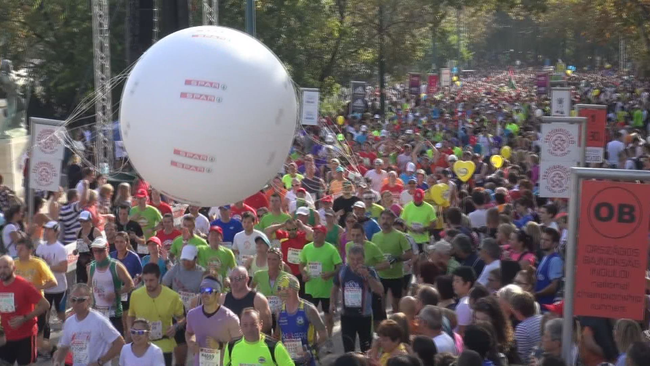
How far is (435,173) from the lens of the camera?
14617 mm

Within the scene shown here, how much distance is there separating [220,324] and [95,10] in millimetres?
11699

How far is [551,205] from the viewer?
34.5 feet

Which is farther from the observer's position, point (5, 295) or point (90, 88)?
point (90, 88)

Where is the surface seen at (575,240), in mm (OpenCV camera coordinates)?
(1476, 337, 5414)

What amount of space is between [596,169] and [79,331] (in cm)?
427

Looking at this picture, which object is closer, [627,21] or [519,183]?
[519,183]

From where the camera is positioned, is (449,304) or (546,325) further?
(449,304)

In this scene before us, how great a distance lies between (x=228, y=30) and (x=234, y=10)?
23773 mm

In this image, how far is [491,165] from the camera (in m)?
18.4

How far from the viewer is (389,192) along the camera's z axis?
12.7 m

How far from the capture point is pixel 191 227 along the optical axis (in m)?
10.0

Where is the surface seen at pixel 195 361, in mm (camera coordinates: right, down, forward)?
(-1077, 1489, 7648)

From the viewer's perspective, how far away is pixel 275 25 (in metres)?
28.8

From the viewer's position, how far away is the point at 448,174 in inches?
594

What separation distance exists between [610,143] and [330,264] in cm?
1237

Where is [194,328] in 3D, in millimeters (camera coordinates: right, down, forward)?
(-1073, 1193, 7523)

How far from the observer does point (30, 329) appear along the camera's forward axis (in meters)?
8.60

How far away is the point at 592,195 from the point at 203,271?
467 cm

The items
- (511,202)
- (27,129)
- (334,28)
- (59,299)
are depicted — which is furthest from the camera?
(334,28)

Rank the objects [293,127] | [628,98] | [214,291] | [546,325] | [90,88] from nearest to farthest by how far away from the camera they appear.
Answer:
[293,127] → [546,325] → [214,291] → [90,88] → [628,98]

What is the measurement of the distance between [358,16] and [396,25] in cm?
161

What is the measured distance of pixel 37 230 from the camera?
429 inches
